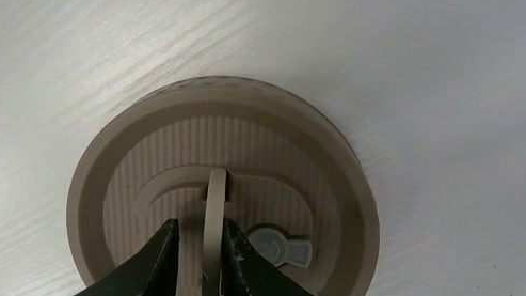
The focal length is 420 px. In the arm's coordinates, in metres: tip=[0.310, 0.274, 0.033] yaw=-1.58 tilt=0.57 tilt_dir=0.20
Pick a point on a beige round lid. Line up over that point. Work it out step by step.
Beige round lid: at (297, 183)
Spot straight below the gripper: (197, 227)
Error right in the image ≈ 0.034 m
Error up in the image ≈ 0.018 m
Image right, in the arm's axes = (cos(yaw), sin(yaw)) = (cos(-1.58), sin(-1.58)) = (-0.009, -1.000)
Image up, in the arm's axes = (-sin(yaw), cos(yaw)) = (1.000, -0.009)
Move = error right × image right + error up × image up = 0.034 × (-0.009, -1.000) + 0.018 × (1.000, -0.009) = (0.018, -0.034) m
Goal = tip + move = (0.310, 0.274) + (0.018, -0.034) = (0.328, 0.240) m
Distance to move = √(0.018² + (-0.034)²) = 0.038 m
Lined up before the move (within 0.02 m)? 0.038 ≥ 0.02, so no
